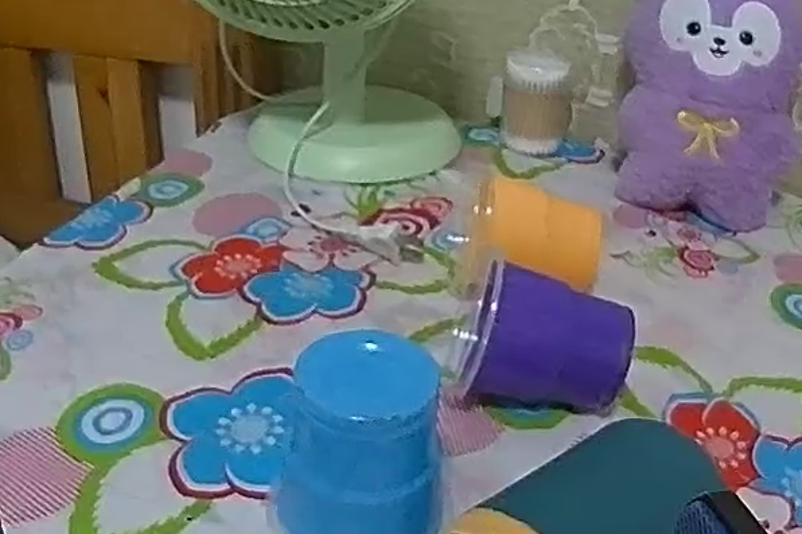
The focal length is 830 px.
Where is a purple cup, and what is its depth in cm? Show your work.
Pixel: (540, 342)
Endpoints: (521, 403), (565, 284)
Apparent size = √((565 - 521)² + (403 - 284)²) = 127 px
Physical size ≈ 5.8 cm
Distance = focal length · physical size / apparent size = 830 · 5.8 / 127 = 37.9 cm
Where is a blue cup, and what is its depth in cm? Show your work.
Pixel: (359, 470)
Endpoints: (288, 448), (438, 451)
Apparent size = √((438 - 288)² + (451 - 448)²) = 150 px
Physical size ≈ 5.4 cm
Distance = focal length · physical size / apparent size = 830 · 5.4 / 150 = 29.9 cm
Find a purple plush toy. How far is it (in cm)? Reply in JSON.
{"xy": [719, 45], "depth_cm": 52.6}
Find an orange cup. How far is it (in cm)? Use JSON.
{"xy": [517, 221], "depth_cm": 44.6}
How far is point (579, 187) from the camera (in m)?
0.612
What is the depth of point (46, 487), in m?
0.343
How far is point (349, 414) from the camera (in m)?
0.277
